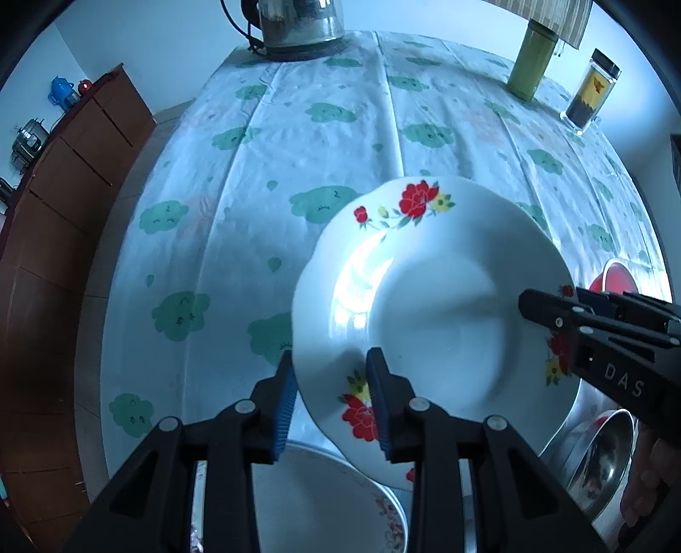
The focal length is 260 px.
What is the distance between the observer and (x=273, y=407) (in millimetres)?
78

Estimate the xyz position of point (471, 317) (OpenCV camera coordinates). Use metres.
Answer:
(0.083, 0.016, 0.141)

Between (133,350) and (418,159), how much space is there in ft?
1.13

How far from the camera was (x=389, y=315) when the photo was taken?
0.466 feet

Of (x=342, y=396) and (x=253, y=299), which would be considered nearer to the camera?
(x=342, y=396)

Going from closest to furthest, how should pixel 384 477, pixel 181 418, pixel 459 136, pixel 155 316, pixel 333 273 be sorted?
pixel 384 477, pixel 333 273, pixel 181 418, pixel 155 316, pixel 459 136

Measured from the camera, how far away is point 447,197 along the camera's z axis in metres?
0.14

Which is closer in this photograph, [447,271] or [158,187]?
[447,271]

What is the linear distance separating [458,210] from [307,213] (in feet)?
0.42

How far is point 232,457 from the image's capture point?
0.05 m

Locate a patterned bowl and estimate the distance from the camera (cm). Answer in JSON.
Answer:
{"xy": [324, 502], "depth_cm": 14.7}

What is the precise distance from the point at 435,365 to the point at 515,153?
30.1 cm

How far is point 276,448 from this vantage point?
0.07m

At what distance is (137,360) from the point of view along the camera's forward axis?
0.19 meters

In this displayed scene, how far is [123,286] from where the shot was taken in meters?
0.21

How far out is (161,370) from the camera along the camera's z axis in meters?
0.19

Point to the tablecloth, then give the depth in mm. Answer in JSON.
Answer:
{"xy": [256, 170], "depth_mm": 242}

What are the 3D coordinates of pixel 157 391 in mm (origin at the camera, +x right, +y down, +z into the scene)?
(-156, 89, 181)

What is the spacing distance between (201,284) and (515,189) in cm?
33.6
